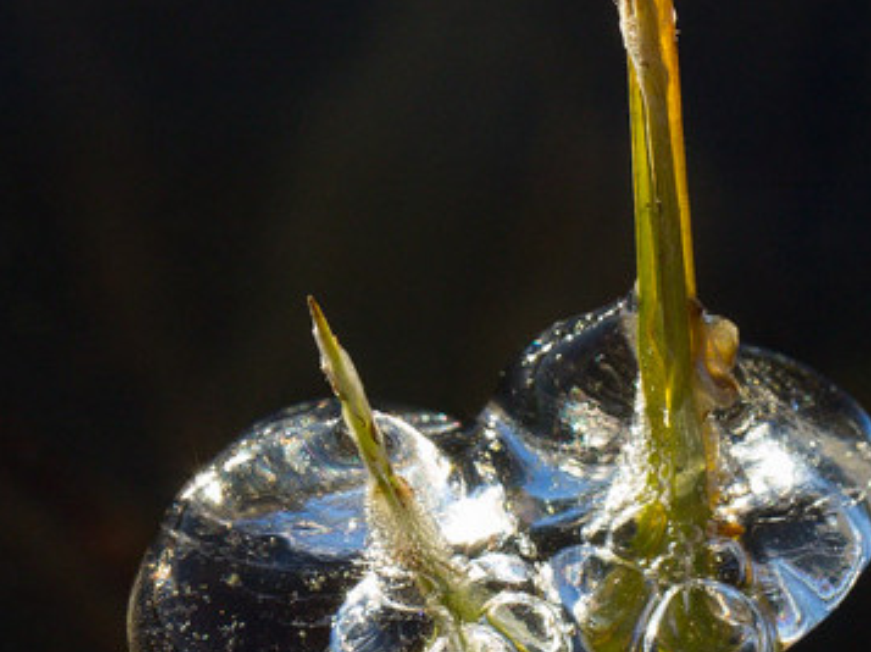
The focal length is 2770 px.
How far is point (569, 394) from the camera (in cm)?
16.1
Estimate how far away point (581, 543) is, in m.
0.15
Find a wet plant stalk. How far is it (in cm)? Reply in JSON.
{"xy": [667, 450], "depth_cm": 14.5}
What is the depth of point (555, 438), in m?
0.16
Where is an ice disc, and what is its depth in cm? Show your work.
Position in the image: (335, 606)
Edges: (130, 611), (555, 606)
Apparent size = √((555 - 130)² + (611 - 606)²) = 425 px
Physical size ≈ 2.4 cm
Distance = focal length · physical size / apparent size = 2770 · 2.4 / 425 = 15.6 cm
